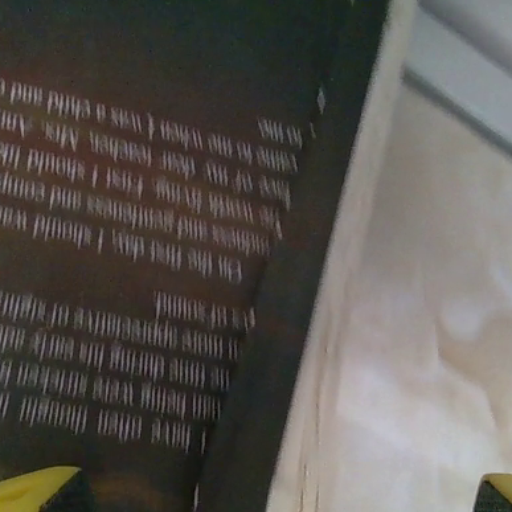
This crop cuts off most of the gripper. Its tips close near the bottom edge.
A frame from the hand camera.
Input: What's the fingertip-to-target distance if the target is the book @ [106, 167]?
[1] 0.074 meters
[2] 0.113 meters
Output: 1
